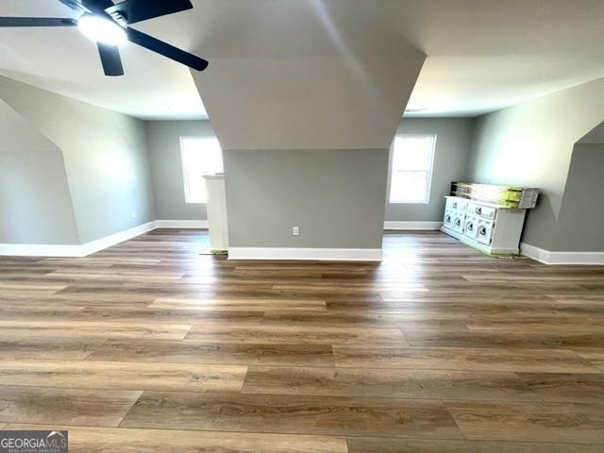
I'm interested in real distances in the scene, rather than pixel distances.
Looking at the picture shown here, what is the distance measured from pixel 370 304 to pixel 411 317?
39 cm

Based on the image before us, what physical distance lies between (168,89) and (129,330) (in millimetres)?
2897

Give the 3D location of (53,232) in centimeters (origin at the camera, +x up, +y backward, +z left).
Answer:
(-9, -383, 380)

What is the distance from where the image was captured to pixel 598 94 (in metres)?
2.98

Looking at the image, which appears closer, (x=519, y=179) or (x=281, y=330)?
(x=281, y=330)

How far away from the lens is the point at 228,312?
93.4 inches

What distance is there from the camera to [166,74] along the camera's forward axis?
8.95ft

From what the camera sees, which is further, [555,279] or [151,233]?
[151,233]

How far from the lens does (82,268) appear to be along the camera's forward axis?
3422mm

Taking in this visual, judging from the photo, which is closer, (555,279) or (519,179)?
(555,279)

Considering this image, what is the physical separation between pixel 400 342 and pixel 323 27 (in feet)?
8.21

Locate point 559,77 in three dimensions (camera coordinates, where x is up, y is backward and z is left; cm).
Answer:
(175, -295, -303)

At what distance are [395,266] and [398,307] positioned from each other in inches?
44.4

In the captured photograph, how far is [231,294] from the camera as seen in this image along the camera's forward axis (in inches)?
107

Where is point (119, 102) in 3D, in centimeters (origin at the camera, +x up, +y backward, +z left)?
(195, -393, 286)

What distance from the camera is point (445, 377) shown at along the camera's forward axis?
165 cm

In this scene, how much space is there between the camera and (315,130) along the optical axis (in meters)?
3.22

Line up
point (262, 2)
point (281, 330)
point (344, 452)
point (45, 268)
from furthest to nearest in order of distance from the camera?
point (45, 268) > point (281, 330) > point (262, 2) > point (344, 452)

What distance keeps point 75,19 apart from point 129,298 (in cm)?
233

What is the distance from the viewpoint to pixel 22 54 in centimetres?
227

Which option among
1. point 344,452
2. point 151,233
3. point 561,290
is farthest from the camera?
point 151,233

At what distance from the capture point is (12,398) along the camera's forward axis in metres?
1.47

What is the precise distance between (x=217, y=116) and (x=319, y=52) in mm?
1426
